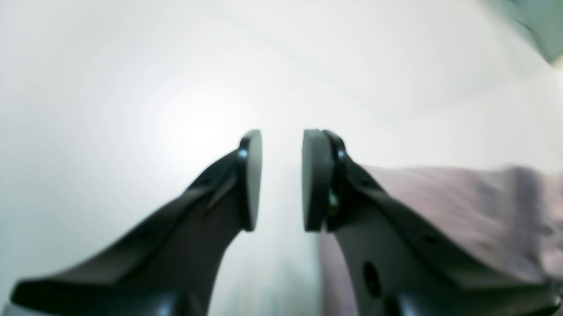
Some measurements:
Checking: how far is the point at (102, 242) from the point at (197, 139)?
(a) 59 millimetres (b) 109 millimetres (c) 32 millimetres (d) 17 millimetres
(b) 109 millimetres
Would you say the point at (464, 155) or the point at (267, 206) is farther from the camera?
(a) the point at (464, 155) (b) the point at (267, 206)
(a) the point at (464, 155)
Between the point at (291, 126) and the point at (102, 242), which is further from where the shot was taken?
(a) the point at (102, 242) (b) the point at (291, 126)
(b) the point at (291, 126)
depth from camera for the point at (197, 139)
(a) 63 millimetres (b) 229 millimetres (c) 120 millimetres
(b) 229 millimetres
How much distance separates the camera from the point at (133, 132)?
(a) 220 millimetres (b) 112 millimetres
(a) 220 millimetres
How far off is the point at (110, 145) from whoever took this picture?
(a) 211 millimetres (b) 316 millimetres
(a) 211 millimetres
